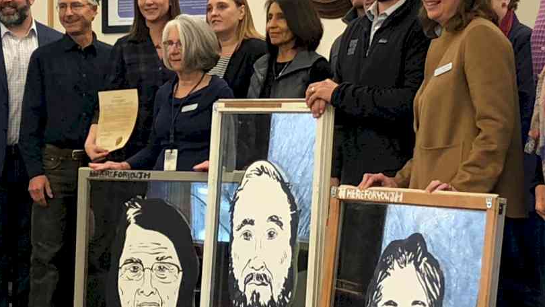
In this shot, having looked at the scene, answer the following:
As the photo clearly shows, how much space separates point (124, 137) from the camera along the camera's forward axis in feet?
16.1

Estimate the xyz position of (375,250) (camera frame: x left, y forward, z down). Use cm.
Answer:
(-29, 363, 28)

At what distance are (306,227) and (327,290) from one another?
24 cm

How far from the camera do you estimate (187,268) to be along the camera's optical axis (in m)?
4.55

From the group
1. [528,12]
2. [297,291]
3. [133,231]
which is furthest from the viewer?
[528,12]

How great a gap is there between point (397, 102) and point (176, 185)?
106 centimetres

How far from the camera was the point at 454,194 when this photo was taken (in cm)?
341

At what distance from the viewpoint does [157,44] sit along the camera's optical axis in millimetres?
5068

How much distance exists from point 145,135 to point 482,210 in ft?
6.62

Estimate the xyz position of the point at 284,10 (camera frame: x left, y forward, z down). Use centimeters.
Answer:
(-4, 443, -51)

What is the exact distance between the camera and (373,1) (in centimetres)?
427

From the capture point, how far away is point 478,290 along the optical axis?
11.0 ft

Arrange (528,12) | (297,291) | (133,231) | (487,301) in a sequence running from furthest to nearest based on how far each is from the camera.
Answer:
(528,12) → (133,231) → (297,291) → (487,301)

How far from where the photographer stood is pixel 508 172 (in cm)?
373

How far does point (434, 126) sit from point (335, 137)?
50 cm

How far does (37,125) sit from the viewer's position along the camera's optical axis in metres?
5.32

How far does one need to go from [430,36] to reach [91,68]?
191 centimetres

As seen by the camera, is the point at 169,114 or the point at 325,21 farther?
the point at 325,21

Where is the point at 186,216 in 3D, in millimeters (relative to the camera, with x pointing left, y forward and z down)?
(312, 4539, 228)

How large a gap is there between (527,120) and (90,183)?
1.63 m

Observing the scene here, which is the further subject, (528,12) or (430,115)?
(528,12)

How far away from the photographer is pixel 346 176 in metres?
4.08

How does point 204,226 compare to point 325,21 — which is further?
point 325,21
